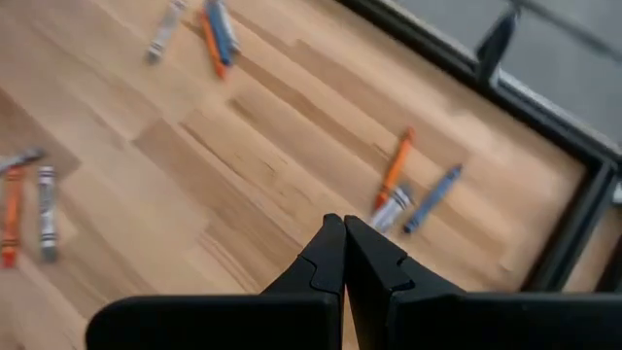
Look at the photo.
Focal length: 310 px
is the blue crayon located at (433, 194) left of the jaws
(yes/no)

no

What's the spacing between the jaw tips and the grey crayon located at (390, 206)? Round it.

20 cm

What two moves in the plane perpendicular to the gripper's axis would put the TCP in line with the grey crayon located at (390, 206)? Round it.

right: 6 cm / down: 8 cm

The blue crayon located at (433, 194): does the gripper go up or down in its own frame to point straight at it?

down

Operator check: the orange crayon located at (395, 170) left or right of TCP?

right

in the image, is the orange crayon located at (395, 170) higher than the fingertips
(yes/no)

yes

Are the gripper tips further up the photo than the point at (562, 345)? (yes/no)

yes

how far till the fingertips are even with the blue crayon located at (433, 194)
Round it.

18 cm

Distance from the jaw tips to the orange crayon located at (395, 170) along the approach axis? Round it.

19 cm

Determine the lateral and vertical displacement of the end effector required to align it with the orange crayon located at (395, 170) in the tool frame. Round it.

right: 7 cm / down: 5 cm

